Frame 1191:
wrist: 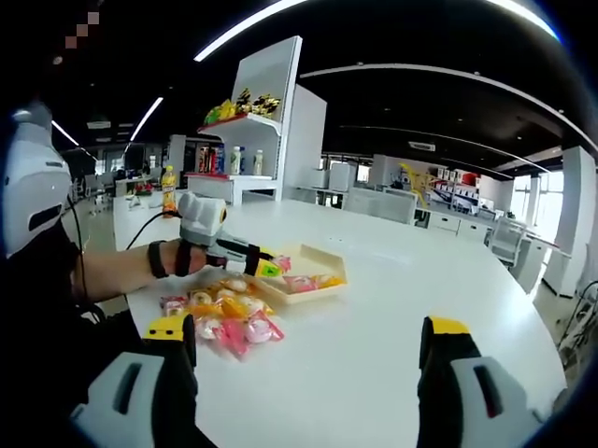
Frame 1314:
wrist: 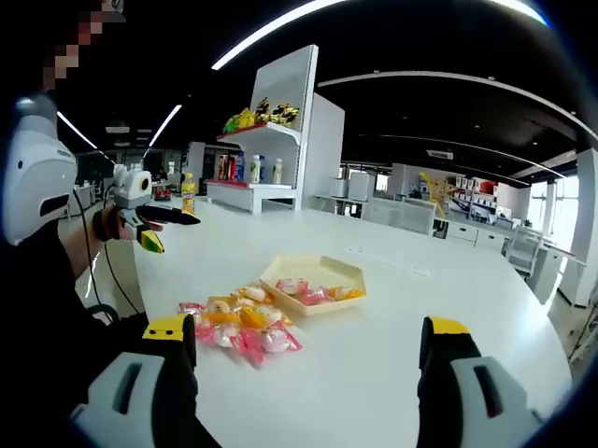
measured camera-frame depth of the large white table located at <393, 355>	212 millimetres.
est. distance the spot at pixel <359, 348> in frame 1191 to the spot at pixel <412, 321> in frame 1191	120 millimetres.
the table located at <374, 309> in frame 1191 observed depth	308 millimetres.
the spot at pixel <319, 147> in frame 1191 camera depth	3567 millimetres.
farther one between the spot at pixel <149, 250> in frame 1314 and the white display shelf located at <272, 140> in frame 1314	The white display shelf located at <272, 140> in frame 1314.
